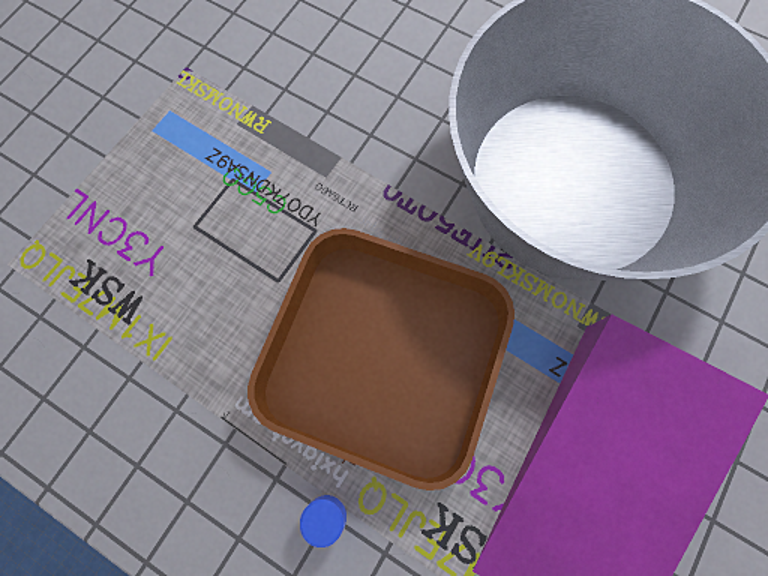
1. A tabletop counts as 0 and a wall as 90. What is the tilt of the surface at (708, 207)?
73 degrees
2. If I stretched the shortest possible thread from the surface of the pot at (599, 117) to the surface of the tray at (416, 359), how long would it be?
2.2 cm
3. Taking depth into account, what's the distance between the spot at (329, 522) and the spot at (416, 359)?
11.3 cm
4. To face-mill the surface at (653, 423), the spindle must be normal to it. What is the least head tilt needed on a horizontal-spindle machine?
77 degrees
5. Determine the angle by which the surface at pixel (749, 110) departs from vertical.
16 degrees
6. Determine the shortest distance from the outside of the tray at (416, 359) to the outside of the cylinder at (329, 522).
2.5 cm
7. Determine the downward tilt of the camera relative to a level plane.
74 degrees
